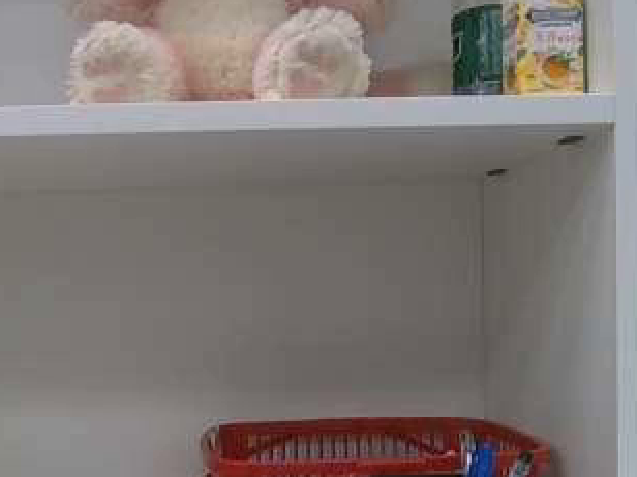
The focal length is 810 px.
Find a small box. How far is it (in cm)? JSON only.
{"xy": [542, 13], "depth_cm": 51.4}
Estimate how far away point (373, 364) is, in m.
0.729
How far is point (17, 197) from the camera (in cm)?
72.0
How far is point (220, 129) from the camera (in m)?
0.482
